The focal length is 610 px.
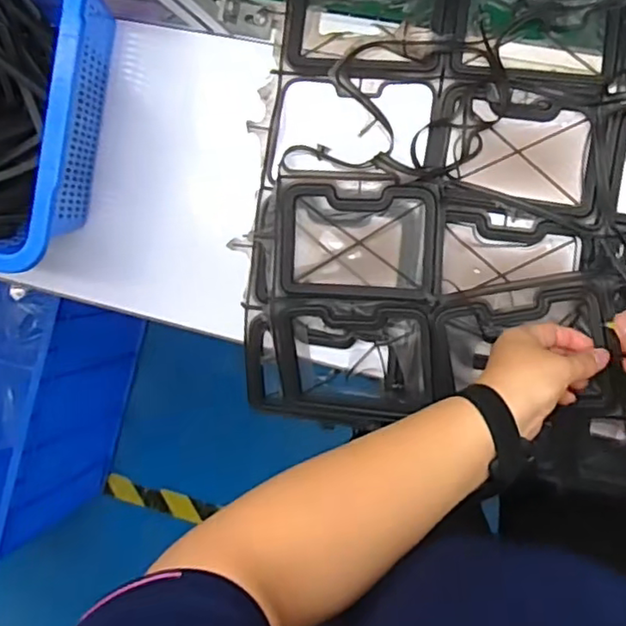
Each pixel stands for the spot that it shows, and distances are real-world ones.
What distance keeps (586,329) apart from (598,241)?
0.080m

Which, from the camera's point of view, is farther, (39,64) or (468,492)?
(39,64)

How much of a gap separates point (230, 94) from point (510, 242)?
41.5 centimetres

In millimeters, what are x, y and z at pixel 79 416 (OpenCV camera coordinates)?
(-467, 201, 1315)

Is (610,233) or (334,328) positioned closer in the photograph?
(610,233)

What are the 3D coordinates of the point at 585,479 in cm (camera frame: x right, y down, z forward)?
(25.0, 14.9, 55.6)

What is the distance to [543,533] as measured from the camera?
0.789m

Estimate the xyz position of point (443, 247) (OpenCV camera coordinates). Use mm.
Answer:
(124, -63, 557)

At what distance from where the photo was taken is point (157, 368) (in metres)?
1.472

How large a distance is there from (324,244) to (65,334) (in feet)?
2.460

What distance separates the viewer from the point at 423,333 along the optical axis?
1.844 ft

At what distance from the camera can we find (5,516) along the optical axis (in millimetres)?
1183

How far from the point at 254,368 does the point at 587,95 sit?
409mm

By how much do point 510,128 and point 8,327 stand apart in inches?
52.32

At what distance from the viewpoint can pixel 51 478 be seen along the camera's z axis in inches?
50.33

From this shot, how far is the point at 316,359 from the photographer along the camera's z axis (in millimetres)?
612

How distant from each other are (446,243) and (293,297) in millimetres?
159

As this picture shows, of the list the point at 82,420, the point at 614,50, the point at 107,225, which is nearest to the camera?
the point at 614,50

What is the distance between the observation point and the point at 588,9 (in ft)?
1.667

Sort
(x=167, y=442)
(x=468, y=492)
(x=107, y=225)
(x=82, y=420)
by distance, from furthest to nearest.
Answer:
(x=167, y=442) → (x=82, y=420) → (x=107, y=225) → (x=468, y=492)

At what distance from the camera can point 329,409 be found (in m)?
0.631

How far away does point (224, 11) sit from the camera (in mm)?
563

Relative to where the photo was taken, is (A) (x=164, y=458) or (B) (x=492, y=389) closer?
(B) (x=492, y=389)
